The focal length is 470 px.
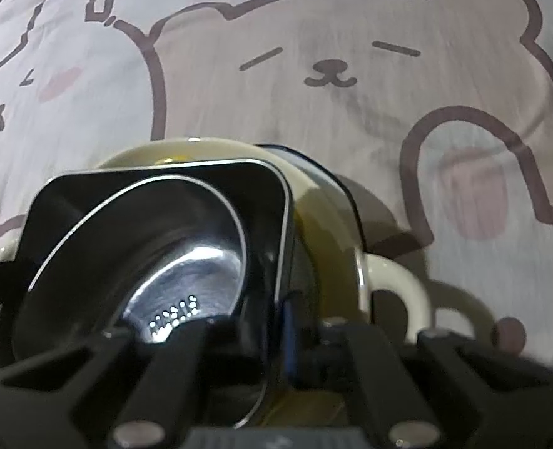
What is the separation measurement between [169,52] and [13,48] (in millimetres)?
234

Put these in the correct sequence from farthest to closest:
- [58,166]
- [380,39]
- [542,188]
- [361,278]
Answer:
[58,166]
[380,39]
[542,188]
[361,278]

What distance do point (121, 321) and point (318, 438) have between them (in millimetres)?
157

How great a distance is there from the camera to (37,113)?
1.260 feet

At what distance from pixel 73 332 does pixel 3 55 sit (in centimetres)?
42.5

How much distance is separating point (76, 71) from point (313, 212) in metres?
0.318

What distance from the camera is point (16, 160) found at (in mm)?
366

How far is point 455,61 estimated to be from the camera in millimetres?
295

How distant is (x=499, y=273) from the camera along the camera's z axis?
0.233m

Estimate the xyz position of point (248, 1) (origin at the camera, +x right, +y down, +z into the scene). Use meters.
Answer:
(-0.025, -0.193, 0.371)

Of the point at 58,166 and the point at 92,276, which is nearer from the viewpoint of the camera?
the point at 92,276

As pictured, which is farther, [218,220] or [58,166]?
[58,166]

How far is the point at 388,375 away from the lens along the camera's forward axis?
0.246ft

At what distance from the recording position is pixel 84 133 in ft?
1.163

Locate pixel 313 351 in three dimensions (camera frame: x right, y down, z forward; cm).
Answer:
(0.8, 2.8, 9.8)

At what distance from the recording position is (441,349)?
0.082 m

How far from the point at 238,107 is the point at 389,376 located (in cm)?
27.6

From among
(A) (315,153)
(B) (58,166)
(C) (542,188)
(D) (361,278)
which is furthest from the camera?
(B) (58,166)

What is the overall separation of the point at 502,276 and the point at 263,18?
271 mm

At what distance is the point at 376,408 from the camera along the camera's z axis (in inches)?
2.52

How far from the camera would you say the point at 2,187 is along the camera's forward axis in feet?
1.172

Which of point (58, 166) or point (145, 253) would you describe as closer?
point (145, 253)

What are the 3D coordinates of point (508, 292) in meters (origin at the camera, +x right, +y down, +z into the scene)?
(0.125, 0.038, 0.228)
